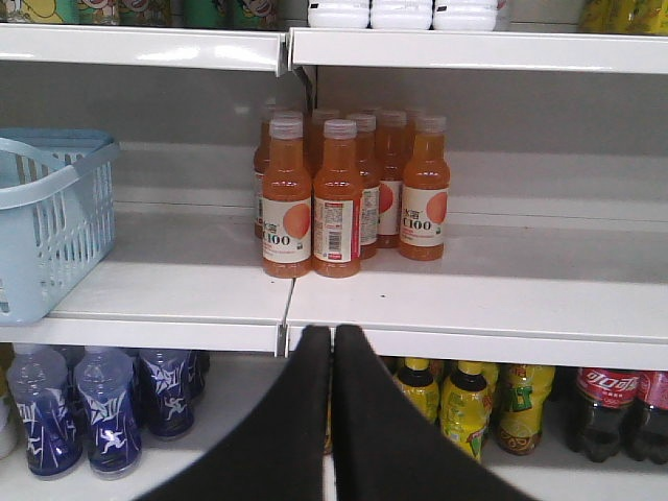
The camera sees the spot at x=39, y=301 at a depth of 53.6 centimetres.
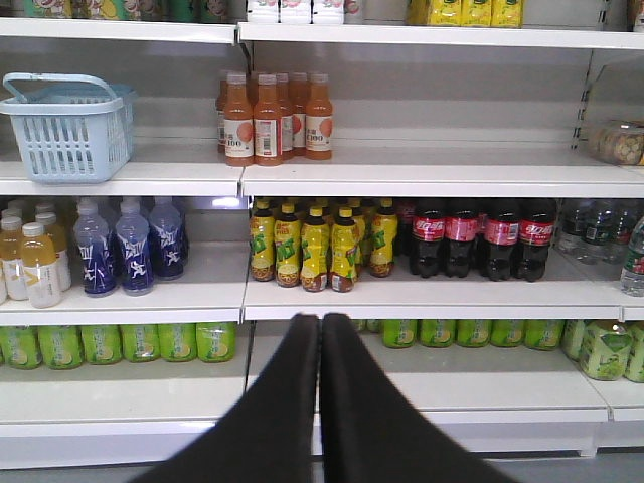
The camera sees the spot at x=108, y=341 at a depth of 128.9 centimetres.
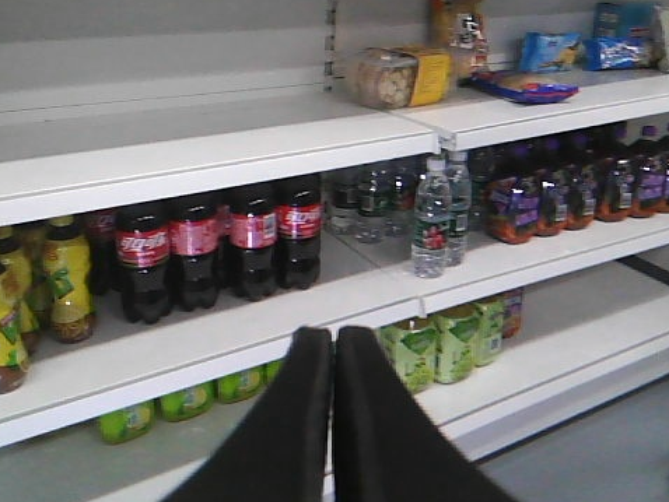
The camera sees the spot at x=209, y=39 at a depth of 117.7 centimetres.
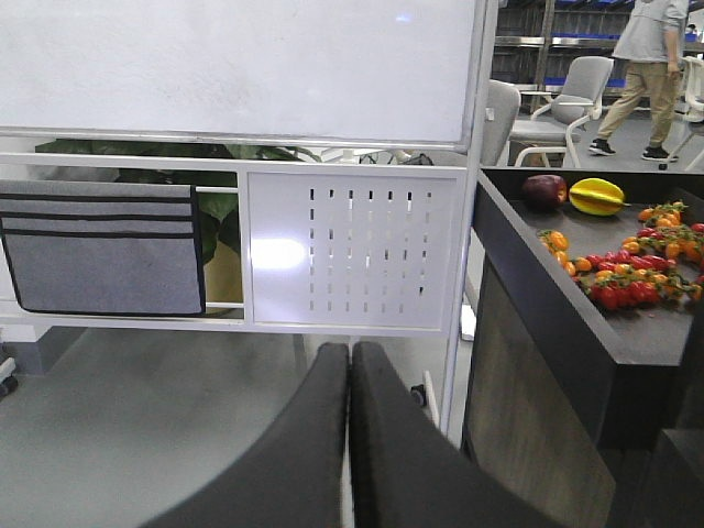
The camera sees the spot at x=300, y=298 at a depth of 118.6 centimetres.
